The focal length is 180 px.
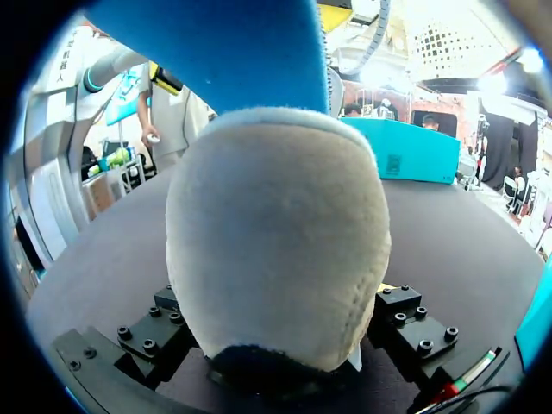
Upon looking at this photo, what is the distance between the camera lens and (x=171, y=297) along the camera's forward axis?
0.214ft

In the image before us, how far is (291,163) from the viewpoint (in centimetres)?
4.1

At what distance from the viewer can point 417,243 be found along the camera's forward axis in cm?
17.4

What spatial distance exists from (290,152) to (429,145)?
1.582ft

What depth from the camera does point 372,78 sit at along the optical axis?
4.317 metres

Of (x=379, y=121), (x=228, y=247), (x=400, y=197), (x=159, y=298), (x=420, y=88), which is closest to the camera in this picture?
(x=228, y=247)

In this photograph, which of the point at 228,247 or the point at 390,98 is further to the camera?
the point at 390,98

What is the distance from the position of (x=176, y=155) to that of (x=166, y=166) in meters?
0.092

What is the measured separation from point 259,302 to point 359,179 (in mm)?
40

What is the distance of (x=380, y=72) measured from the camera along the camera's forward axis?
13.353 ft

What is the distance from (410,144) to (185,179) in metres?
0.454

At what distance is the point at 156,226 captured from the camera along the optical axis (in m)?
0.213

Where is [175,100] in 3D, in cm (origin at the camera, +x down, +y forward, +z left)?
(-57.8, 67.2, 58.4)

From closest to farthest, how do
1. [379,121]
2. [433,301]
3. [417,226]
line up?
1. [433,301]
2. [417,226]
3. [379,121]

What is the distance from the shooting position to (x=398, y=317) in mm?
57

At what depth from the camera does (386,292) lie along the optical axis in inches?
2.90

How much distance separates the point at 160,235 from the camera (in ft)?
0.635

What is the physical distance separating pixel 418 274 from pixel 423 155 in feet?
1.183

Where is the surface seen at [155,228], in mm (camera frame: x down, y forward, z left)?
(23, 209, 190)

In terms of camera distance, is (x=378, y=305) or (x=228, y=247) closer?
(x=228, y=247)

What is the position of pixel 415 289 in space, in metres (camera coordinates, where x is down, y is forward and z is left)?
(0.067, 0.120, -0.111)

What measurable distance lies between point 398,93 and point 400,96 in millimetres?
103

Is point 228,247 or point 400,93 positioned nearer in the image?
point 228,247
